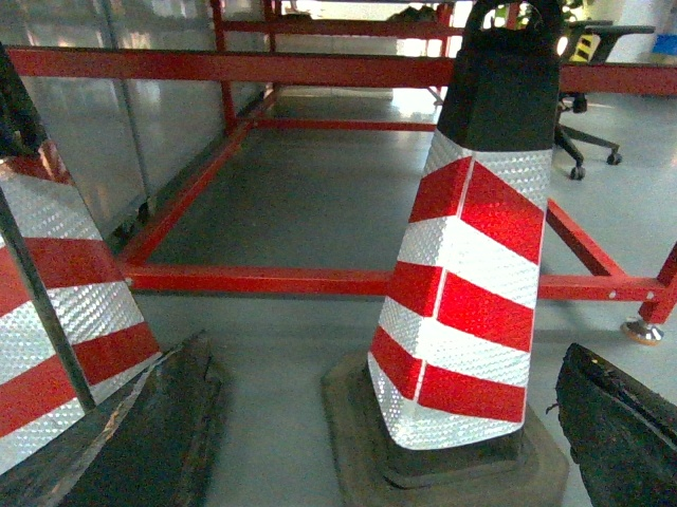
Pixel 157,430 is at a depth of 7.8 centimetres.
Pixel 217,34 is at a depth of 183.6 centimetres.
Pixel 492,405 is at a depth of 59.3 centimetres.
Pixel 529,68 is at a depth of 42.0 centimetres.
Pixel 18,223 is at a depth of 42.2 centimetres.
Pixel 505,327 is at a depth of 54.3 centimetres.
